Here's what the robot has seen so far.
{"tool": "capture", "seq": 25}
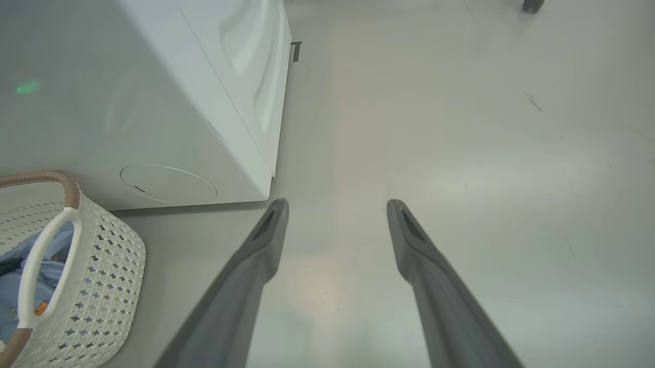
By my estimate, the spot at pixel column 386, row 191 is 38 cm from the camera.
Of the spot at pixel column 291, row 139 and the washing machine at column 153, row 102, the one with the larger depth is the spot at pixel column 291, row 139.
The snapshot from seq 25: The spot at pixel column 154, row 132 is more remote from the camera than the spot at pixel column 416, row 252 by 15 cm.
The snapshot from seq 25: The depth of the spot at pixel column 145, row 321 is 32 cm.
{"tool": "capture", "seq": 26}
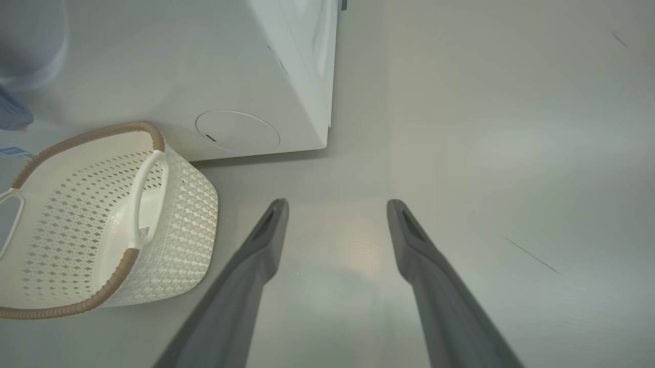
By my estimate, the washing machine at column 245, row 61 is 23 cm from the camera.
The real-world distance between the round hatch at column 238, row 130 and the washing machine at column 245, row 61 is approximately 11 cm.
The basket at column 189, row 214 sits 32 cm from the camera.
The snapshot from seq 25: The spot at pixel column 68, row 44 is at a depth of 16 cm.
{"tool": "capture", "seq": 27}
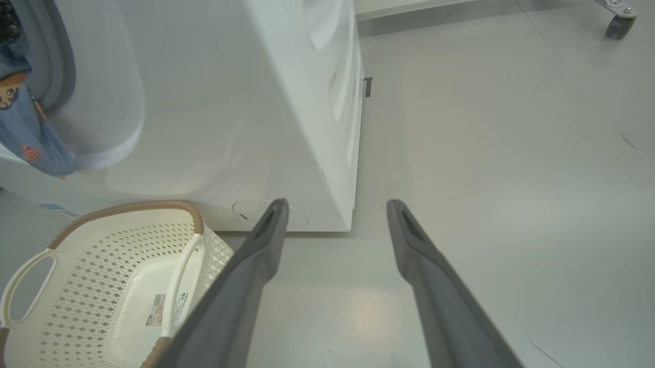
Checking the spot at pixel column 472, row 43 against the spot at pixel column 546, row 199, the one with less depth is the spot at pixel column 546, row 199.
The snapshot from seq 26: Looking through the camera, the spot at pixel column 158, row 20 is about 20 cm away.
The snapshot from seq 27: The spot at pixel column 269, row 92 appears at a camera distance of 19 cm.
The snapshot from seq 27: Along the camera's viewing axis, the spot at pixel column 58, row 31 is 18 cm out.
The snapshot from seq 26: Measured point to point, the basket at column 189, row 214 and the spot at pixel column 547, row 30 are 62 cm apart.
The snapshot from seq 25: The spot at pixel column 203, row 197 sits 34 cm from the camera.
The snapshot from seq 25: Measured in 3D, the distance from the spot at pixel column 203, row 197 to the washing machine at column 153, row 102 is 16 cm.
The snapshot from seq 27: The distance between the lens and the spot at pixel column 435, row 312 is 7 cm.
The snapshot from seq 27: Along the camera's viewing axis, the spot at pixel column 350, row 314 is 35 cm out.
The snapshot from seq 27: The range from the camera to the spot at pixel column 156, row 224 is 39 cm.
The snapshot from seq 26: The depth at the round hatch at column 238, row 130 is 33 cm.
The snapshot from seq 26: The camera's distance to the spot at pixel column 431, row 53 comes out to 43 cm.
